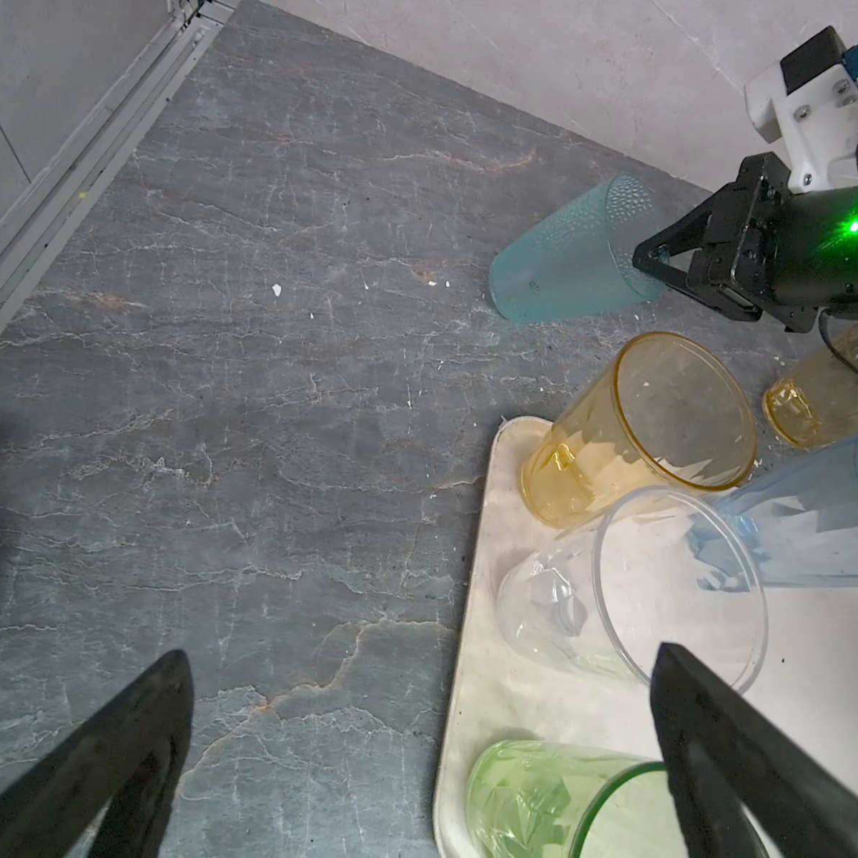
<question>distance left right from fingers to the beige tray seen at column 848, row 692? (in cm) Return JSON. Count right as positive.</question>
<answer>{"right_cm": 31.4}</answer>
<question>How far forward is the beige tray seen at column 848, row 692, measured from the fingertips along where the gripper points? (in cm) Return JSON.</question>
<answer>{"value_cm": 16.7}</answer>
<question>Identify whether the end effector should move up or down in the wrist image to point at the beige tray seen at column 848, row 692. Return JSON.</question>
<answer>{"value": "down"}</answer>
